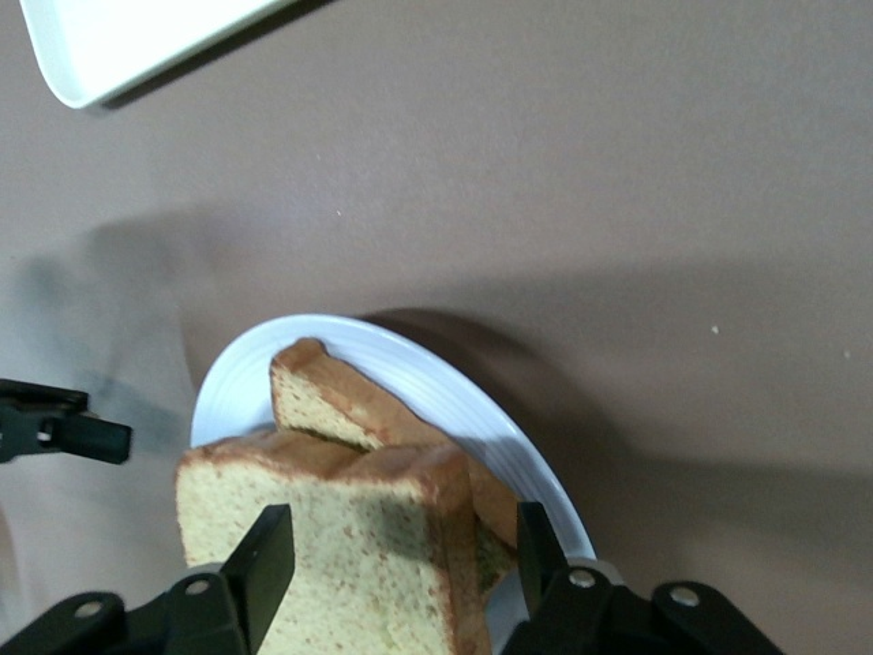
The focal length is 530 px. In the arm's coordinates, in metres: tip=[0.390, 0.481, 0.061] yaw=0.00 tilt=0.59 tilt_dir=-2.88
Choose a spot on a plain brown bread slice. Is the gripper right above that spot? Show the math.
Plain brown bread slice: pixel (383, 583)
Where the gripper would land: (404, 521)
Offset right in the image ≈ -0.001 m
Offset up in the image ≈ -0.015 m
Image right, in the arm's axes = (cos(yaw), sin(yaw)) = (cos(0.00), sin(0.00)) = (1.000, 0.000)
Image up, in the arm's axes = (-sin(yaw), cos(yaw)) = (0.000, 1.000)
Move = offset right × image right + offset up × image up = -0.001 × (1.000, 0.000) + (-0.015) × (0.000, 1.000) = (-0.001, -0.015) m
New position = tip + move = (0.390, 0.481) + (-0.001, -0.015) = (0.389, 0.466) m
Distance to move = √((-0.001)² + (-0.015)²) = 0.015 m
Lined up (within 0.02 m)? 0.015 < 0.02, so yes
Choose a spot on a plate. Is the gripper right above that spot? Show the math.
Plate: pixel (434, 389)
Where the gripper would land: (404, 521)
Offset right in the image ≈ -0.004 m
Offset up in the image ≈ 0.035 m
Image right, in the arm's axes = (cos(yaw), sin(yaw)) = (cos(0.00), sin(0.00)) = (1.000, 0.000)
Image up, in the arm's axes = (-sin(yaw), cos(yaw)) = (0.000, 1.000)
Move = offset right × image right + offset up × image up = -0.004 × (1.000, 0.000) + 0.035 × (0.000, 1.000) = (-0.004, 0.035) m
New position = tip + move = (0.390, 0.481) + (-0.004, 0.035) = (0.386, 0.516) m
Distance to move = √((-0.004)² + 0.035²) = 0.035 m
Lined up (within 0.02 m)? 0.035 ≥ 0.02, so no
